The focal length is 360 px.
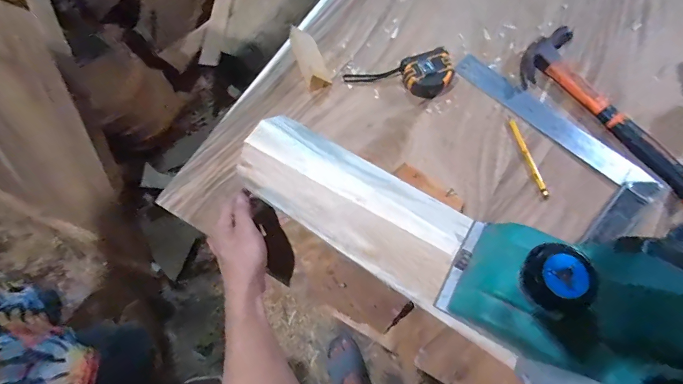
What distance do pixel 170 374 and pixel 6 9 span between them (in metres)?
1.222

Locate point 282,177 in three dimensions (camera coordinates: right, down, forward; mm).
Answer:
(-68, -16, 412)

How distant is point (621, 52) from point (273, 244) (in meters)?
0.663

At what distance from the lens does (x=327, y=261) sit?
476 millimetres

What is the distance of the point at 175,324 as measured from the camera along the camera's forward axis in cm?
133.1

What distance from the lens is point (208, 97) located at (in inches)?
56.18

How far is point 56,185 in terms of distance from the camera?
3.547 ft

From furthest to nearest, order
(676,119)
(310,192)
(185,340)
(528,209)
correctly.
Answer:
(185,340) > (676,119) > (528,209) > (310,192)

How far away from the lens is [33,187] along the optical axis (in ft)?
3.697

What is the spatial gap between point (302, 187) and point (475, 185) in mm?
269

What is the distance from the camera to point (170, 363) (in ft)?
4.323

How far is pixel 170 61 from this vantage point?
131.5cm

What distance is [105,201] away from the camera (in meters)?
1.033

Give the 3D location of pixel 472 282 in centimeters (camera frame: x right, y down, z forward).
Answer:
(11.7, 8.1, 31.8)

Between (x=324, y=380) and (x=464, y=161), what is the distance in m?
0.966

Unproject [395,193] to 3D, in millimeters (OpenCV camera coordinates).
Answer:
(61, 2, 397)

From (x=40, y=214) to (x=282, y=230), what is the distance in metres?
1.170

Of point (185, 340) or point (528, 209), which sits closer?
point (528, 209)

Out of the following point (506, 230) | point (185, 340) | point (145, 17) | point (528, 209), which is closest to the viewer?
point (506, 230)

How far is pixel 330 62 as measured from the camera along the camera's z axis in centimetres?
60.3

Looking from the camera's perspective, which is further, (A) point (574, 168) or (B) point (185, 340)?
(B) point (185, 340)

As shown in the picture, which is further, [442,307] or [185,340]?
[185,340]

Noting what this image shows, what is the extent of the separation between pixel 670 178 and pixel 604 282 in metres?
0.390
